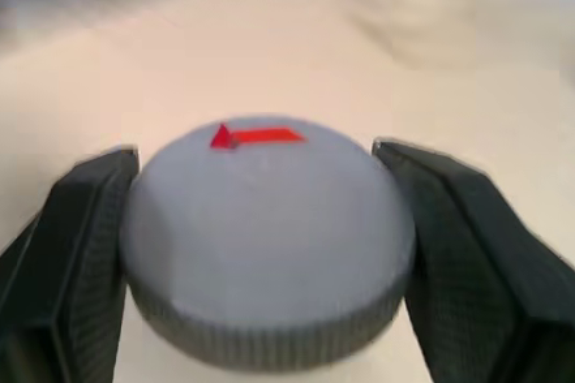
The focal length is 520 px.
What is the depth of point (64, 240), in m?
0.07
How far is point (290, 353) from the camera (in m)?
0.07
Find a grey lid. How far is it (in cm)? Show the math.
Position in the image: (266, 237)
Edge pixels: (120, 244), (413, 244)
Span in the image = 413 - 120 = 293 px
Real span ≈ 4.5 cm
Distance from the camera = focal length × real span / span in the image = 520 × 4.5 / 293 = 8.0 cm
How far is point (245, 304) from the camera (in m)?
0.07
